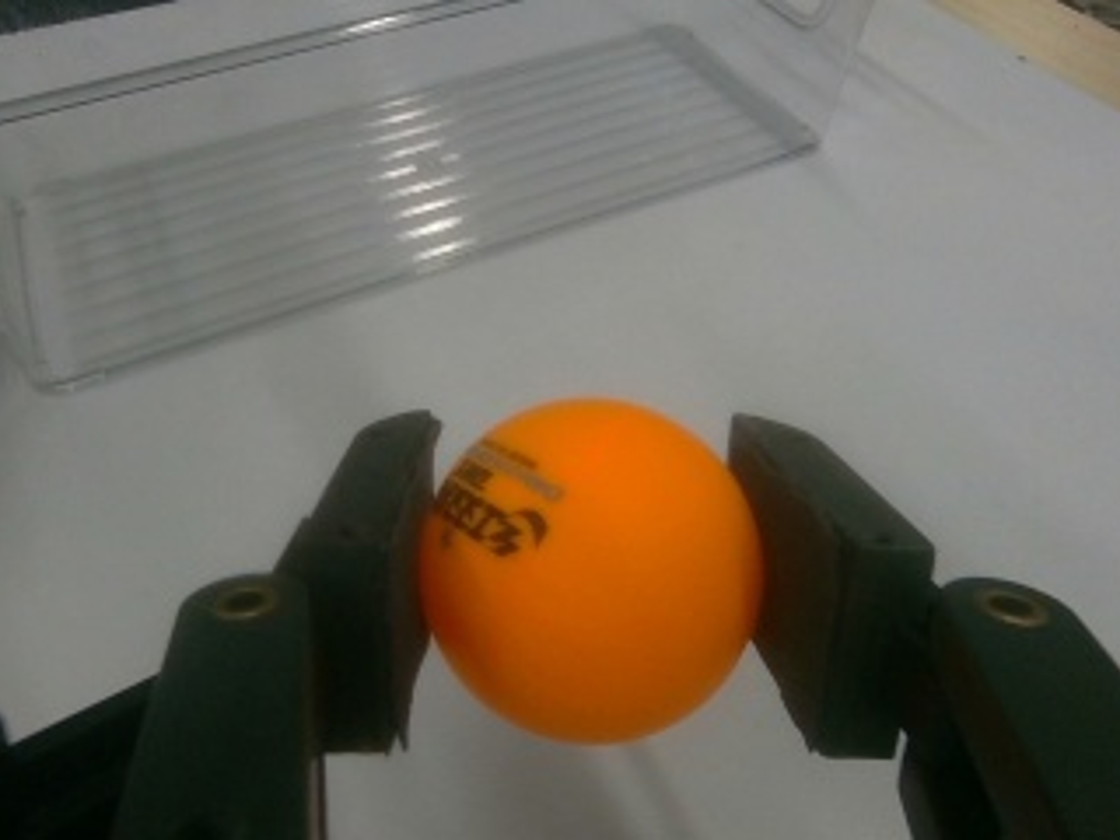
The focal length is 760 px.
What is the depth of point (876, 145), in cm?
25.5
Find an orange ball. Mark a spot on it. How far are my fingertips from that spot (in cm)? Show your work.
Where the fingertips would meet: at (569, 464), depth: about 11.2 cm
Orange ball: at (589, 558), depth: about 6.3 cm
Ahead = object depth - fingertip depth = 6.3 - 11.2 = -4.9 cm
Right of the fingertips: about -0.2 cm
Down from the fingertips: about 0.5 cm
Total distance = sqrt(ahead^2 + right^2 + down^2) = sqrt((-4.9)^2 + (-0.2)^2 + 0.5^2) = 4.9 cm
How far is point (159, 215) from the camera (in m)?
0.23
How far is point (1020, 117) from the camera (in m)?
0.27
